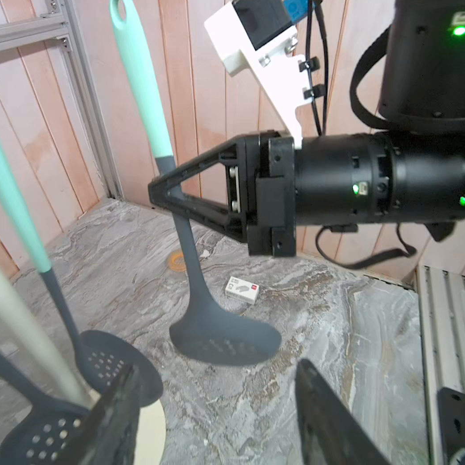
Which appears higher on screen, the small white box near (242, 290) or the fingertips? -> the small white box near (242, 290)
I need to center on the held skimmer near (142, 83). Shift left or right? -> left
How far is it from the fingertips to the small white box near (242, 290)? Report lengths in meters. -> 0.442
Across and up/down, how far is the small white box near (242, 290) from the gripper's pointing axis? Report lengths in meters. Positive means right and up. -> [0.044, -0.276]
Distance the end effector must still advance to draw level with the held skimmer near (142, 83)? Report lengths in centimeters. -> 13.8
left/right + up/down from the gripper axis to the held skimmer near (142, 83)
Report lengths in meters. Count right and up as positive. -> [-0.048, 0.067]
